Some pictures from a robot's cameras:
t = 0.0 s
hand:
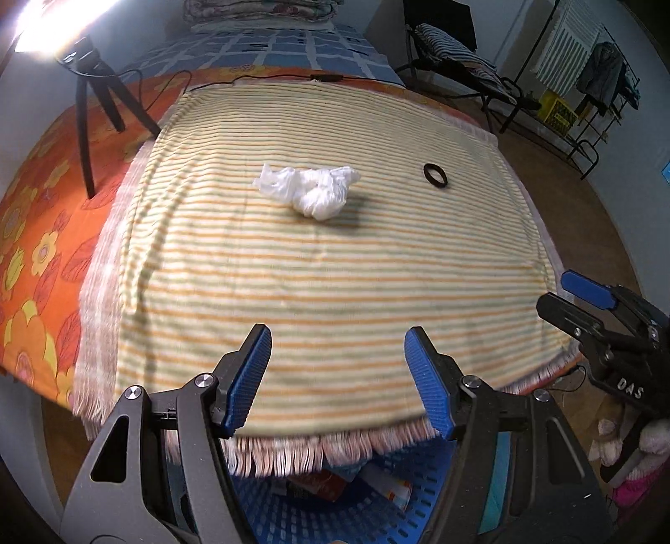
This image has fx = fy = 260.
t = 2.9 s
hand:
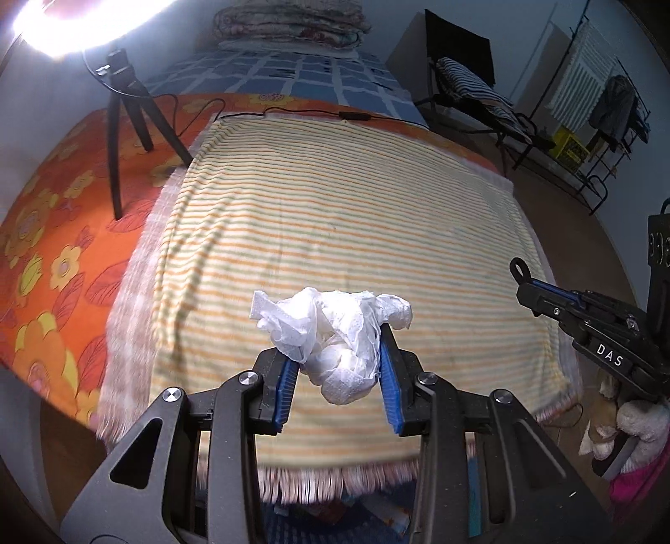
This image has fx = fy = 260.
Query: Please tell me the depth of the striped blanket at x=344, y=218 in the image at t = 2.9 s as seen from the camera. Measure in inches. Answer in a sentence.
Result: From the lens, the striped blanket at x=344, y=218 in the image at t = 2.9 s is about 11.7 inches away.
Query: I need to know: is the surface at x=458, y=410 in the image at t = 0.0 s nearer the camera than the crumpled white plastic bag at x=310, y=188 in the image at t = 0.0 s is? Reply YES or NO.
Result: YES.
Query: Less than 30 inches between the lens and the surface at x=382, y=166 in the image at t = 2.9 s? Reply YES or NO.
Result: YES.
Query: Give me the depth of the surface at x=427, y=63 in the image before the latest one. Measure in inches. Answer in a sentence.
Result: Looking through the camera, the surface at x=427, y=63 in the image before the latest one is about 32.1 inches away.
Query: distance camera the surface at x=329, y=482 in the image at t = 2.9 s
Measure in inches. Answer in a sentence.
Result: The camera sees the surface at x=329, y=482 in the image at t = 2.9 s at a depth of 6.1 inches.
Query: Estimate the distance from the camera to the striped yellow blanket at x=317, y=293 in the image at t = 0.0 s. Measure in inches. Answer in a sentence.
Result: The striped yellow blanket at x=317, y=293 in the image at t = 0.0 s appears at a camera distance of 8.1 inches.
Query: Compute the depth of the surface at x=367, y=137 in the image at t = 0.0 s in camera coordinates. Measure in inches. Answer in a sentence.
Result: Along the camera's viewing axis, the surface at x=367, y=137 in the image at t = 0.0 s is 12.8 inches out.
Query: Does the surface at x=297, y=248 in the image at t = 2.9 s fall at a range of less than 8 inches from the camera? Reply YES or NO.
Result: NO.
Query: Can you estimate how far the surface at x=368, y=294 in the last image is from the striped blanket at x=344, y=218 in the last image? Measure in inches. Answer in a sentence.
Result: The 3D distance between the striped blanket at x=344, y=218 in the last image and the surface at x=368, y=294 in the last image comes to 7.5 inches.
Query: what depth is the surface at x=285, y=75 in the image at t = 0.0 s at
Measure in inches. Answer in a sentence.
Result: The camera sees the surface at x=285, y=75 in the image at t = 0.0 s at a depth of 15.8 inches.
